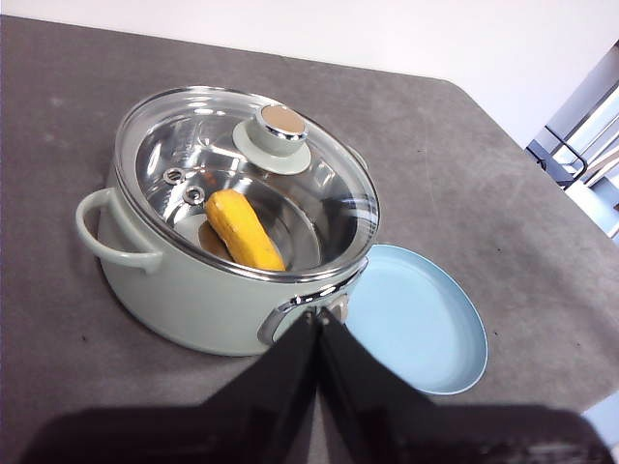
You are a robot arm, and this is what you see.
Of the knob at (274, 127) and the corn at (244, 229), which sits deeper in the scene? corn
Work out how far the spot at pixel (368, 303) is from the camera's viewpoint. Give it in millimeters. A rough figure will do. 517
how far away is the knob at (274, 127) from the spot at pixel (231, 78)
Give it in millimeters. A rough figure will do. 450
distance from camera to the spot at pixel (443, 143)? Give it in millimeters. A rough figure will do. 897
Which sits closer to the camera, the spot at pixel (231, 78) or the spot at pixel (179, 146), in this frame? spot at pixel (179, 146)
